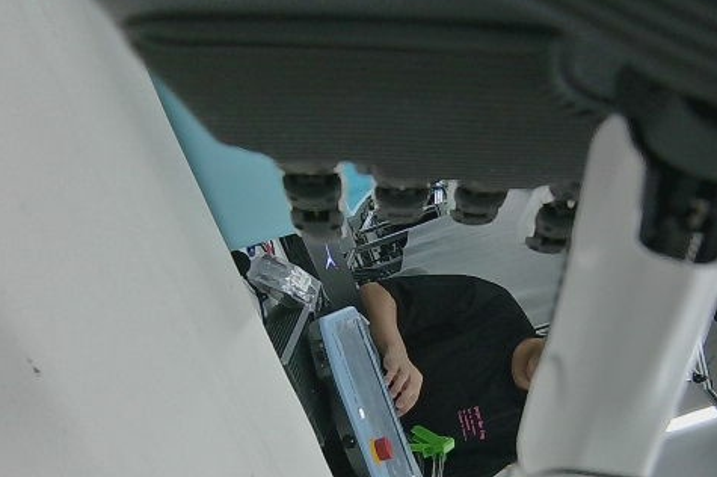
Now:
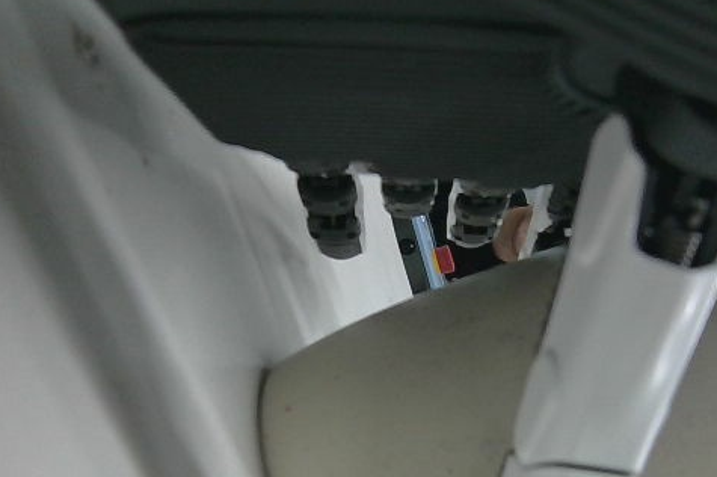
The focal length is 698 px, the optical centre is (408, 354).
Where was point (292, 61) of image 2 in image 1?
on the gripper
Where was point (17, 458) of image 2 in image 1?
out of view
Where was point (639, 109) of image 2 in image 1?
on the gripper
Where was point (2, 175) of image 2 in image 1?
out of view
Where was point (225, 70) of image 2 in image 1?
on the gripper
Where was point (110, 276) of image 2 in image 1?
out of view
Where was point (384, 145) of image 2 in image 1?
on the gripper
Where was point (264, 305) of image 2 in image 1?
out of view
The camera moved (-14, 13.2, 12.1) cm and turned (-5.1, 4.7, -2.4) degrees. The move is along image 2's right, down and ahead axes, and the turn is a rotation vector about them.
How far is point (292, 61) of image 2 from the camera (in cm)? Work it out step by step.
In image 1: it moves with the camera, so can't triangulate
Depth by eye ≈ 7.7 cm
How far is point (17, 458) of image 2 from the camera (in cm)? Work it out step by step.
In image 1: out of view, so can't triangulate
Depth by eye ≈ 8.6 cm
